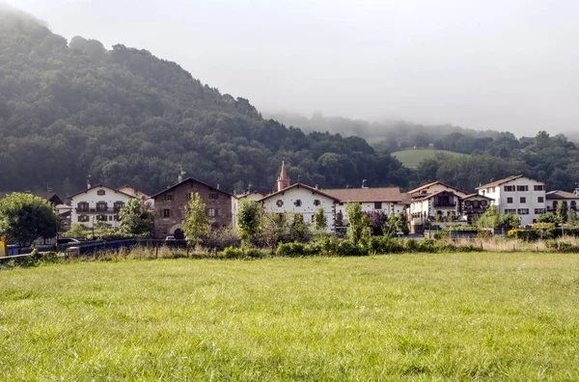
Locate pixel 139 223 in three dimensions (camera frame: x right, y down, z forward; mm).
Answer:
(-17877, 3851, 53594)

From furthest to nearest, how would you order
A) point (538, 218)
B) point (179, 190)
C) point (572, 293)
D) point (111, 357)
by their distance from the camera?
point (538, 218)
point (179, 190)
point (572, 293)
point (111, 357)

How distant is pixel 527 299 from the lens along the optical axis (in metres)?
11.4

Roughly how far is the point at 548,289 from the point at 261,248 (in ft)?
70.0

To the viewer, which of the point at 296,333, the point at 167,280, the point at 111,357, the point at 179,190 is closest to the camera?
the point at 111,357

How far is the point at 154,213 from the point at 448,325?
5074 centimetres

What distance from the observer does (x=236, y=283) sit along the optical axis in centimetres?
1458

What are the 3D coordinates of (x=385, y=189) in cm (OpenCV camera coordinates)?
(1566, -24, 7338)

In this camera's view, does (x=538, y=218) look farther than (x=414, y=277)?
Yes

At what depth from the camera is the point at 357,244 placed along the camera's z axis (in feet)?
99.7

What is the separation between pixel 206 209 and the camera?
184 feet

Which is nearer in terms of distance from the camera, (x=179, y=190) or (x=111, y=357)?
(x=111, y=357)

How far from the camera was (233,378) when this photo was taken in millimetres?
5445

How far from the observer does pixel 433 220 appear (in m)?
74.6

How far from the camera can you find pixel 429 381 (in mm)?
5578

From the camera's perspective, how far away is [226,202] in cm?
5631

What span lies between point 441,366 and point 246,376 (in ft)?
8.81

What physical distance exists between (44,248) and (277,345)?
27913 mm

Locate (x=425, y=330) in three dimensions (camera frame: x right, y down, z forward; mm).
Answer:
(2428, 2497, 8055)

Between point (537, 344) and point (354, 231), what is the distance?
26203 mm

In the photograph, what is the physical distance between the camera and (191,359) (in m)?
6.02

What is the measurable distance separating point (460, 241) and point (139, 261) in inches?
862

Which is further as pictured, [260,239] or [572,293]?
[260,239]
